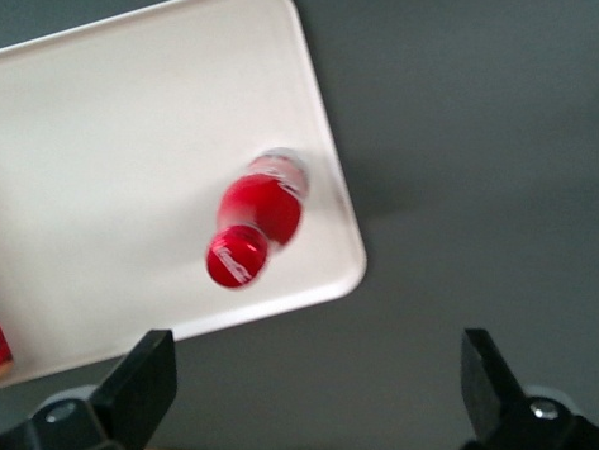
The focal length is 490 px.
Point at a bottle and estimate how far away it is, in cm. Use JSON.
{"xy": [258, 219], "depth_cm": 27.1}
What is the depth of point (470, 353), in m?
0.126
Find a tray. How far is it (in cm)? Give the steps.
Location: (99, 146)
Edge pixels: (95, 23), (184, 337)
Span in pixels = sqrt((184 - 95)**2 + (337 - 23)**2) = 326 px
Real span ~ 26.9 cm
Depth = focal length * real span / span in pixels = 490 * 26.9 / 326 = 40.4 cm
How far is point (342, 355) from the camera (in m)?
0.435
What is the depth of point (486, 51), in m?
0.391
